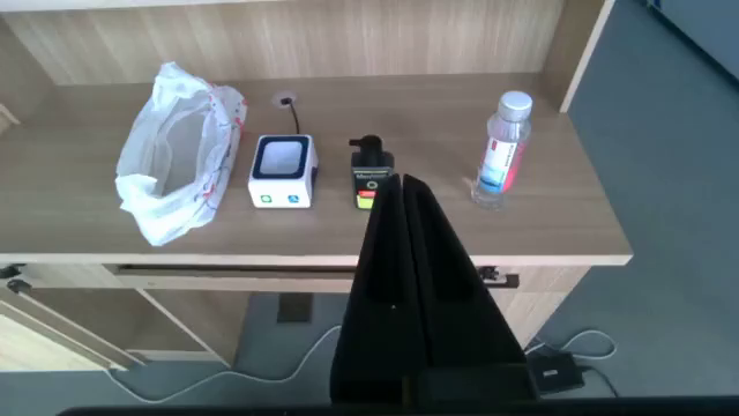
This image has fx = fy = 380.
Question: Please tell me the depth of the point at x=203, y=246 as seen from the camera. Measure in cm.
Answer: about 59.6 centimeters

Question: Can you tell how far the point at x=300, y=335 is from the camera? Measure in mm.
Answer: about 1160 millimeters

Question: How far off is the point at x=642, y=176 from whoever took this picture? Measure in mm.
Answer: about 1632 millimeters

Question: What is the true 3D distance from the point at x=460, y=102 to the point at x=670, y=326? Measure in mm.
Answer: about 1148 millimeters

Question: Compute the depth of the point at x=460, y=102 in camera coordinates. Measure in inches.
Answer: about 31.6 inches

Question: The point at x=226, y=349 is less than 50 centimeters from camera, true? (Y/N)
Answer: N

